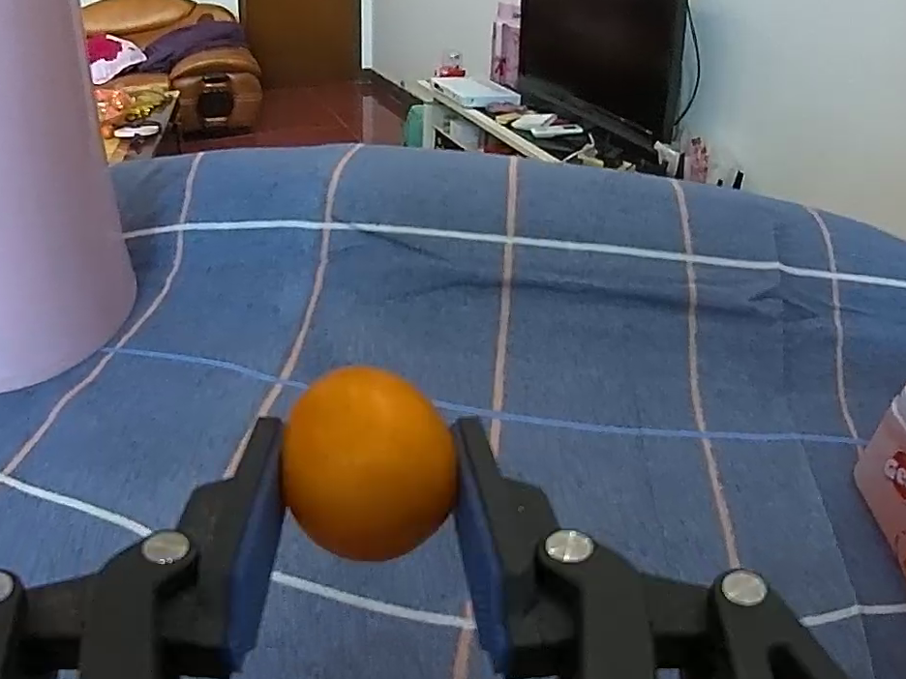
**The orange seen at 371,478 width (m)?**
Somewhere near 0.032 m.

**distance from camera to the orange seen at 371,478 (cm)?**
Somewhere near 9.8 cm.

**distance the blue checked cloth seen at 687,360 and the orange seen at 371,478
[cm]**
~20.4 cm

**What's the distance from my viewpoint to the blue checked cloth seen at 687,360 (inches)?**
About 9.5 in from the camera.

